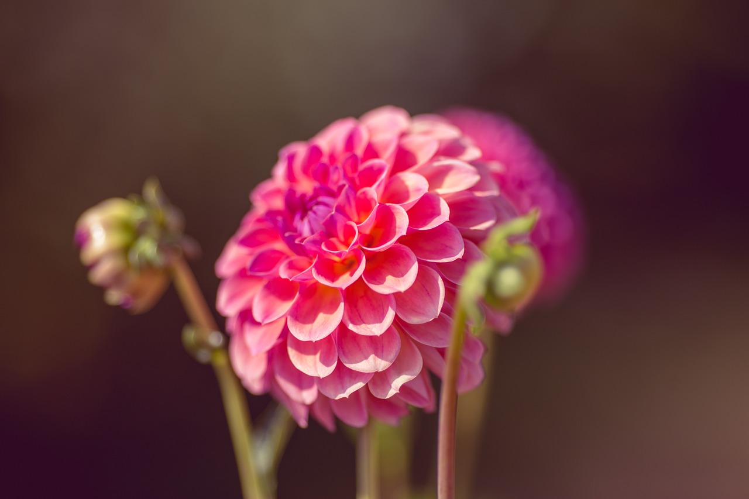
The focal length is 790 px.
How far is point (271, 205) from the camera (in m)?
0.253
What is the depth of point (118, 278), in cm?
27.4
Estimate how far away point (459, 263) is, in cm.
22.4
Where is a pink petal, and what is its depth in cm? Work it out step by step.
Pixel: (449, 175)
Opposite edges: (412, 170), (480, 178)
Size in the image = √((480 − 412)² + (178 − 170)²) = 68 px
Real size ≈ 2.0 cm
Distance from the camera = focal length × real size / size in the image = 790 × 2.0 / 68 = 23.2 cm
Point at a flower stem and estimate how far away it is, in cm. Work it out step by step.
Pixel: (450, 410)
Opposite edges: (443, 498), (457, 303)
Size in the image = √((457 − 443)² + (498 − 303)²) = 196 px
Real size ≈ 4.6 cm
Distance from the camera = focal length × real size / size in the image = 790 × 4.6 / 196 = 18.5 cm
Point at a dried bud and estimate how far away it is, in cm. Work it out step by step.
Pixel: (131, 245)
Opposite edges: (118, 304), (150, 178)
Size in the image = √((150 − 118)² + (304 − 178)²) = 130 px
Real size ≈ 4.6 cm
Distance from the camera = focal length × real size / size in the image = 790 × 4.6 / 130 = 28.0 cm
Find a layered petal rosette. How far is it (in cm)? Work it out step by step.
Pixel: (360, 267)
Opposite edges: (290, 410), (431, 116)
Size in the image = √((431 − 290)² + (410 − 116)²) = 326 px
Real size ≈ 9.6 cm
Distance from the camera = focal length × real size / size in the image = 790 × 9.6 / 326 = 23.3 cm
